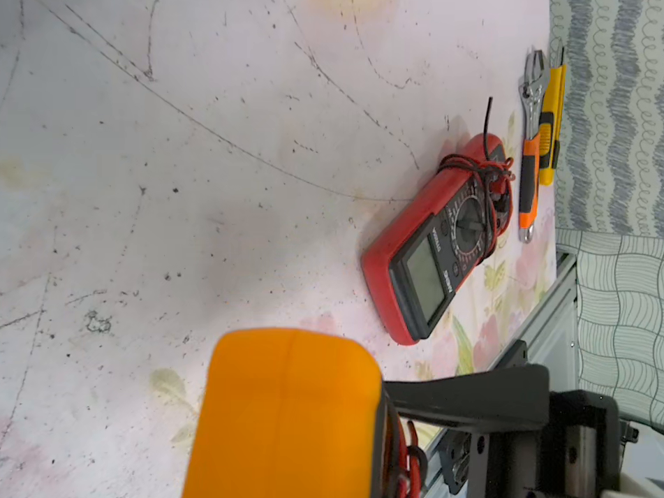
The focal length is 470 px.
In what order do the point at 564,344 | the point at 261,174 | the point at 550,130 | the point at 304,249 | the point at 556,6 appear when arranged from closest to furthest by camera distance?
the point at 261,174 → the point at 304,249 → the point at 550,130 → the point at 556,6 → the point at 564,344

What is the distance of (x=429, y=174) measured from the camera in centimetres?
41.3

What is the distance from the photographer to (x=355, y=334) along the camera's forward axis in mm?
364

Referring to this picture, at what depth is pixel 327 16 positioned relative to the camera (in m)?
0.309

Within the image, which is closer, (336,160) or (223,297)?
(223,297)

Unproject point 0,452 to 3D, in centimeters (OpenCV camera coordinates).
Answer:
(-14.0, 8.1, 20.4)

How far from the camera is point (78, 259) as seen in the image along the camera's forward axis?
219 mm

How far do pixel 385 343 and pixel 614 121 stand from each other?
18.30 inches

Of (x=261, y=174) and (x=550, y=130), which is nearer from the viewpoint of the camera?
(x=261, y=174)

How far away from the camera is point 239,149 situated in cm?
27.2

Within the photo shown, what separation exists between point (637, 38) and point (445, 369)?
17.74 inches

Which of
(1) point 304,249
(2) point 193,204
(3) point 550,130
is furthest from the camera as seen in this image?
(3) point 550,130

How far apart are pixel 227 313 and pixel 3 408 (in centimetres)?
11.1

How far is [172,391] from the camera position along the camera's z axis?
25.7 centimetres

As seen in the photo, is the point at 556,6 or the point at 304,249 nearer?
the point at 304,249

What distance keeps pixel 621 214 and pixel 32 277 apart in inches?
27.63

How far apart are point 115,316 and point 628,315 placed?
726 millimetres

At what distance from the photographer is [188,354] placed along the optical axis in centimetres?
26.2

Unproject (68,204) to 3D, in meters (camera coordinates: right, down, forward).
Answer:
(-0.115, -0.018, 0.214)

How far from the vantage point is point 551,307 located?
26.20 inches

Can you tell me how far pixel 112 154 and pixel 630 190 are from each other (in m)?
0.657

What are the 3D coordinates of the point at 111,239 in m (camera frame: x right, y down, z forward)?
(-0.103, -0.003, 0.228)

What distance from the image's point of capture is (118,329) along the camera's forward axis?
9.21 inches
